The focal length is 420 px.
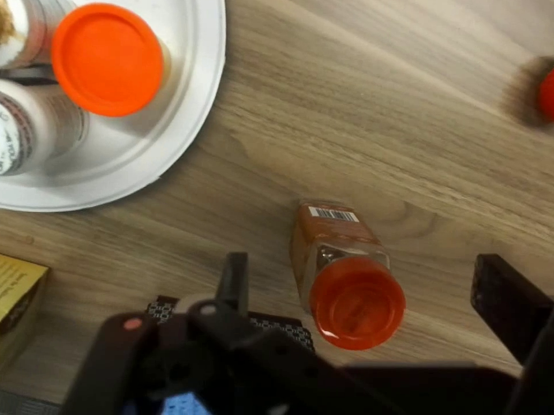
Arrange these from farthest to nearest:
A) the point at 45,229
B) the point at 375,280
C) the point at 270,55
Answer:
the point at 45,229 → the point at 270,55 → the point at 375,280

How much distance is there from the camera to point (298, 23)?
0.255 meters

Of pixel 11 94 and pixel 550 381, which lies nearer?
pixel 550 381

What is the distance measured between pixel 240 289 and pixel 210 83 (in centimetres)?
15.0

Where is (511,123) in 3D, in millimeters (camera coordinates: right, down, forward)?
(158, -57, 283)

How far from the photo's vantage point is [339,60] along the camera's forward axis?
0.263 meters

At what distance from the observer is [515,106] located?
280 millimetres

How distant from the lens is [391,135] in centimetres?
28.0

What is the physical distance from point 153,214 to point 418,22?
20.8cm

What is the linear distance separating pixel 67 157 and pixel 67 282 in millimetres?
92

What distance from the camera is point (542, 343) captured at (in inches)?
3.64

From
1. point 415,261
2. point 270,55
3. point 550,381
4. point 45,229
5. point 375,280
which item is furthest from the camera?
point 415,261

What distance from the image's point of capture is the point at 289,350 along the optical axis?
0.300ft

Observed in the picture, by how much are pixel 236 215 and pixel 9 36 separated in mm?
161

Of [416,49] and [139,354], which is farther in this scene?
[416,49]

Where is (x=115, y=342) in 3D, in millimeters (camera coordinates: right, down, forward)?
(-38, 32, 100)

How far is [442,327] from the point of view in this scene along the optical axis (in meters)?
0.333

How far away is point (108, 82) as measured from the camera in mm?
207

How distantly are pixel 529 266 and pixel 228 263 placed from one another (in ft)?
0.897

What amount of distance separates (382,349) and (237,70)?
0.237 metres

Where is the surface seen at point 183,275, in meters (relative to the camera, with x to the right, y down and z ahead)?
(-0.067, 0.048, 0.302)

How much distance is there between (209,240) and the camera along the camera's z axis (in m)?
0.295

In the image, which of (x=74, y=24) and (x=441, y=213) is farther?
(x=441, y=213)
